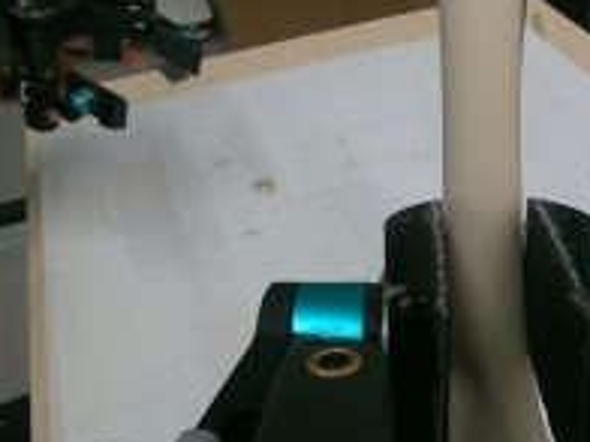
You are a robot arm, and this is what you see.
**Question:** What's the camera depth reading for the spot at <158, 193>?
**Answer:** ~55.9 centimeters

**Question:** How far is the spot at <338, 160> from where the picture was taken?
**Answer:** ~55.7 centimeters

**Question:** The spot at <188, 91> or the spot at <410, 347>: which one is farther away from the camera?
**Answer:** the spot at <188, 91>

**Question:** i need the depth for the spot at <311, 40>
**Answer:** ~76.4 centimeters

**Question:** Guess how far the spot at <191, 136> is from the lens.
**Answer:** ~61.6 centimeters

